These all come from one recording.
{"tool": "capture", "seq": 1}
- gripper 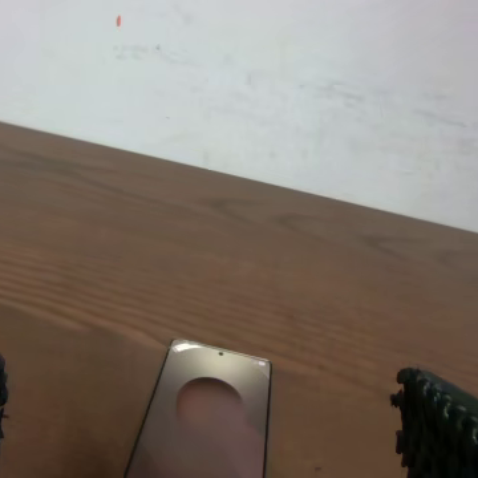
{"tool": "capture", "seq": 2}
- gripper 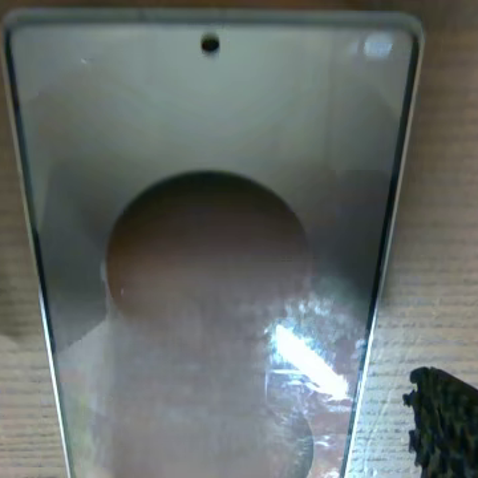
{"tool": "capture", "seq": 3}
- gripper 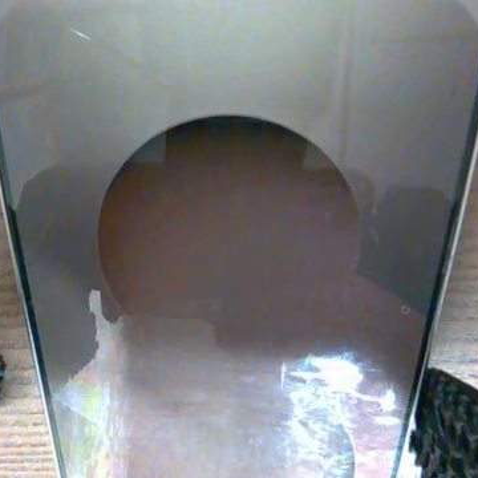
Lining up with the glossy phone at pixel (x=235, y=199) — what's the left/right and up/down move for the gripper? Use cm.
0.5 cm to the right, 4.4 cm up.
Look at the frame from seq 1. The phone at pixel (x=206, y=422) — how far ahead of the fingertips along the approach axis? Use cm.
Around 12.5 cm.
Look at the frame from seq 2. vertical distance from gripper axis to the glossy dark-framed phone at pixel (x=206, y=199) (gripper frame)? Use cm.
3.7 cm up.
